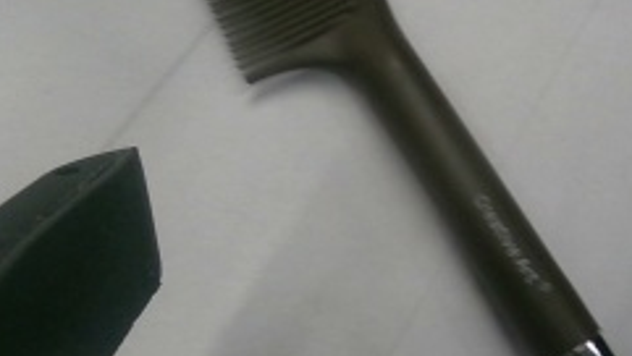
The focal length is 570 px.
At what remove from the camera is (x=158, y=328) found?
0.481 feet

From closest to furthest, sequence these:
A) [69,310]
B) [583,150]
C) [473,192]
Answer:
[69,310], [473,192], [583,150]

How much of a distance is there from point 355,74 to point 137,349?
0.298 feet

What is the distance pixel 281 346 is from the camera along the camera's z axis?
0.478ft

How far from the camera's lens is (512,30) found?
6.90 inches

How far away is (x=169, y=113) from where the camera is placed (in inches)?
6.44

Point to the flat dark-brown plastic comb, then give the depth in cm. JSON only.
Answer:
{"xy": [426, 132], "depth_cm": 14.9}

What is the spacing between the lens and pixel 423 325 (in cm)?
14.8

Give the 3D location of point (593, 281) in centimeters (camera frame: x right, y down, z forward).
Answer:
(8.0, 3.0, 15.2)

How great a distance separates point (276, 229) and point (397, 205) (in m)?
0.03

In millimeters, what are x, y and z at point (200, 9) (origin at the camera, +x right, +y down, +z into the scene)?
(-32, -48, 173)

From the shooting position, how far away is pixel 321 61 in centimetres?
16.2

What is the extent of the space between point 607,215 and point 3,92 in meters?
0.17

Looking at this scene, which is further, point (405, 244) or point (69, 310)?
point (405, 244)

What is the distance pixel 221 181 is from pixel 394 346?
6.4 cm

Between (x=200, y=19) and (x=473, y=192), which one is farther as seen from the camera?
(x=200, y=19)

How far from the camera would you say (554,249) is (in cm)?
15.4

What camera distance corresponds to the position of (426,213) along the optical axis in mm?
157
